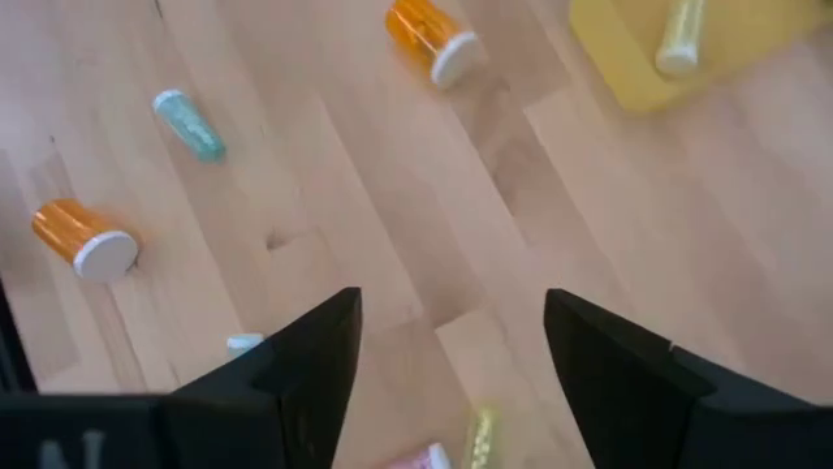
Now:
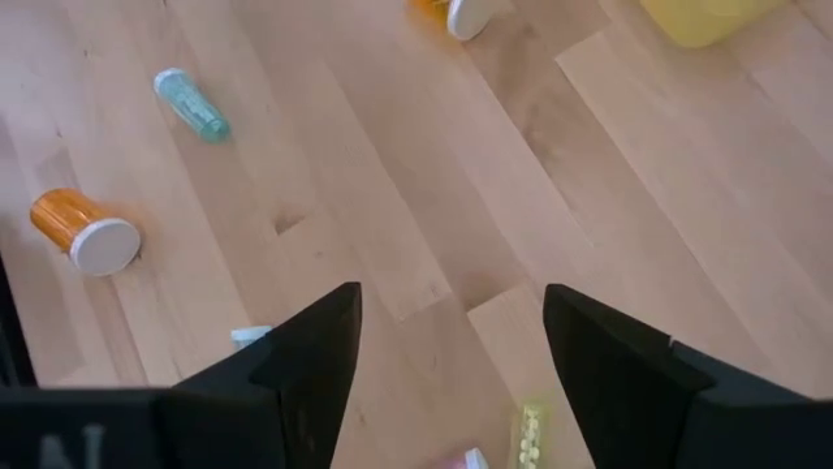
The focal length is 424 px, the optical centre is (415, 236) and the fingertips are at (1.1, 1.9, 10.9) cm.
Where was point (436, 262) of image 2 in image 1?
[411, 284]
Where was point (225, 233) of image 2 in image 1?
[220, 248]
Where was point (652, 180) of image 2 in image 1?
[594, 221]
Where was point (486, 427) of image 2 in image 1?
[446, 426]
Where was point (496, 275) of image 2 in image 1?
[461, 298]
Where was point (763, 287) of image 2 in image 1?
[674, 313]
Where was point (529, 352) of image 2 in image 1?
[486, 365]
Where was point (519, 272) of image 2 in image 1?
[481, 296]
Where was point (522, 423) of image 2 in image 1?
[478, 423]
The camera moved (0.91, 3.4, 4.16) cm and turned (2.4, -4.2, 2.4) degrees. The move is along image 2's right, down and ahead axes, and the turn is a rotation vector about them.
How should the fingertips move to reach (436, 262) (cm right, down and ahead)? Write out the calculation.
Match in image 1: (411, 284)
Lens distortion: small
With the camera's turn undone = (411, 284) rotated by (-2.4, 4.2, -2.4) degrees = (445, 302)
Parallax in y = 302 - 262 = 40 px
Pixels from centre = 302 - 236 = 66 px
Depth = (focal length * move down - pixels from centre * move ahead) / parallax = (424 * 3.4 - 66 * 4.16) / 40 = (1441.6 - 274.56) / 40 = 1167.04 / 40 = 29.2 cm
Right of the camera = (x - centre x) * depth / focal length = (436 - 415) * 29.2 / 424 = 1.4 cm
Down from the camera = (y - centre y) * depth / focal length = (262 - 236) * 29.2 / 424 = 1.8 cm
From the fingertips = (right, down, depth) - fingertips = (1.4, 1.8, 29.2) - (1.1, 1.9, 10.9) = (0.3, -0.1, 18.3) cm
Would the fingertips close on that exact spot? no
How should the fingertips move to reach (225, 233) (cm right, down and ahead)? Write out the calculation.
Match in image 1: (220, 248)
Lens distortion: small
With the camera's turn undone = (220, 248) rotated by (-2.4, 4.2, -2.4) degrees = (257, 272)
Parallax in y = 272 - 233 = 39 px
Pixels from centre = 272 - 236 = 36 px
Depth = (focal length * move down - pixels from centre * move ahead) / parallax = (424 * 3.4 - 36 * 4.16) / 39 = (1441.6 - 149.76) / 39 = 1291.84 / 39 = 33.1 cm
Right of the camera = (x - centre x) * depth / focal length = (225 - 415) * 33.1 / 424 = -14.8 cm
Down from the camera = (y - centre y) * depth / focal length = (233 - 236) * 33.1 / 424 = -0.2 cm
From the fingertips = (right, down, depth) - fingertips = (-14.8, -0.2, 33.1) - (1.1, 1.9, 10.9) = (-15.9, -2.1, 22.2) cm
Would the fingertips close on that exact spot? no
